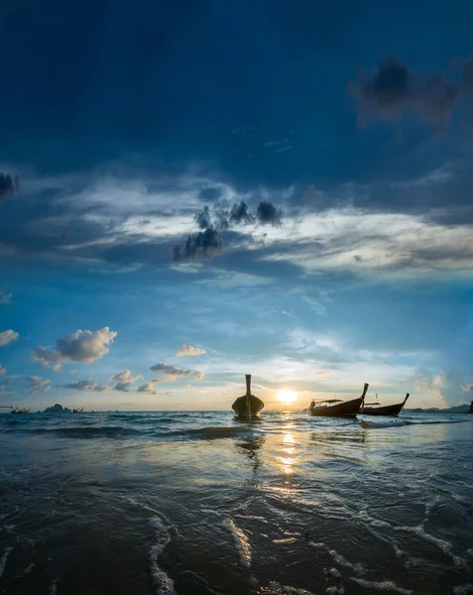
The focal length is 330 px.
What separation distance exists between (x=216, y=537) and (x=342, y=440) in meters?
14.5

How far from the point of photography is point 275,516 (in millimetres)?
5559

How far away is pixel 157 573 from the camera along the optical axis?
3.73m

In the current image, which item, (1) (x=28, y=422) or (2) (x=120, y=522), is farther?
(1) (x=28, y=422)

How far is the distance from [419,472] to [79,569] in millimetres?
8560

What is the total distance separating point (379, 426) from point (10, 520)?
3077 cm

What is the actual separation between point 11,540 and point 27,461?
786 centimetres

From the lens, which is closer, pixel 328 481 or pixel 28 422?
pixel 328 481

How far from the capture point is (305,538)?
15.2 feet

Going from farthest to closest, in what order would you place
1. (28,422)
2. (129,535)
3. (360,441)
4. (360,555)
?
(28,422) > (360,441) > (129,535) > (360,555)

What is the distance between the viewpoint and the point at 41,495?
7.02 m

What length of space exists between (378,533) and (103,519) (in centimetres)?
438

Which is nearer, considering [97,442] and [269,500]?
[269,500]

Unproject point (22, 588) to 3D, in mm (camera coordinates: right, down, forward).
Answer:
(-2290, 3112, 3500)

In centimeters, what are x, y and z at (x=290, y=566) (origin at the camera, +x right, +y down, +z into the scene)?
(63, 316, 385)

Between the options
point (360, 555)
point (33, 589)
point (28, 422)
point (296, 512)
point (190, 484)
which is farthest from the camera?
point (28, 422)

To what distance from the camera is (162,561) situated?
13.2 feet

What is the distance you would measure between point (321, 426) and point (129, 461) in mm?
21941

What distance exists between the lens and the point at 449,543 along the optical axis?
4.46 meters

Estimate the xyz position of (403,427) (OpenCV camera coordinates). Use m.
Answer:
(14.68, 11.49, 28.84)

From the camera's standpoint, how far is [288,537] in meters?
4.66

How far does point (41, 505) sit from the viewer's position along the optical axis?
6.33 m

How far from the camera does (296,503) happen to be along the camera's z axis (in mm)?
6211
